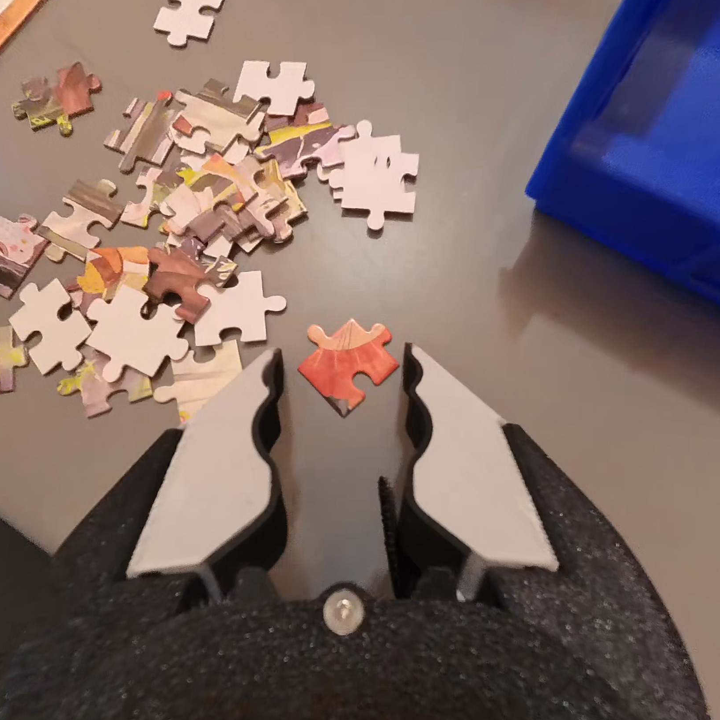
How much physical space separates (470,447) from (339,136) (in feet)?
0.545

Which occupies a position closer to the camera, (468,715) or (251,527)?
(468,715)

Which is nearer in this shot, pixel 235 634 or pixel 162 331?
pixel 235 634

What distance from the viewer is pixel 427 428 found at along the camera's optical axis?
0.094 meters

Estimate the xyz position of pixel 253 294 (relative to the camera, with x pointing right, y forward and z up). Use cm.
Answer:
(-4.9, 16.5, 2.9)

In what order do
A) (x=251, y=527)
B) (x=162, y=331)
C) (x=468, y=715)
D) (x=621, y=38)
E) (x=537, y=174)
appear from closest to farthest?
(x=468, y=715) < (x=251, y=527) < (x=621, y=38) < (x=537, y=174) < (x=162, y=331)

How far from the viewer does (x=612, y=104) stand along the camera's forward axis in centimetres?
18.4

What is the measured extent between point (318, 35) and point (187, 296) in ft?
0.519

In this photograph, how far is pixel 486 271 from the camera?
16.8 centimetres

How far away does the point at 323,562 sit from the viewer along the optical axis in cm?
13.9

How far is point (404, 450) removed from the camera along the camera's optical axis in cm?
15.0

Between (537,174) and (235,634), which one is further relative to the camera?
(537,174)

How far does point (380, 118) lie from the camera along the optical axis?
0.618ft

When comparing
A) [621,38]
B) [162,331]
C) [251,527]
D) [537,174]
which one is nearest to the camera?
[251,527]

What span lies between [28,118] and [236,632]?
10.67 inches

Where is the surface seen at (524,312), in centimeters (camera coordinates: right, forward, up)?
(7.3, 16.3, 2.0)

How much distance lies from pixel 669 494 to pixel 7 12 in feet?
1.350

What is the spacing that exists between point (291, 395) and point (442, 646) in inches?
4.72

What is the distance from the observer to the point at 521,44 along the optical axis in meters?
0.197

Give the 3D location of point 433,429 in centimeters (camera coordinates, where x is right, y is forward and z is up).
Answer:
(1.8, 9.0, -1.8)

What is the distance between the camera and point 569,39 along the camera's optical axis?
0.645 feet

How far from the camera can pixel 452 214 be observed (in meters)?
0.175

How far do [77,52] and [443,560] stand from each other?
0.982 ft
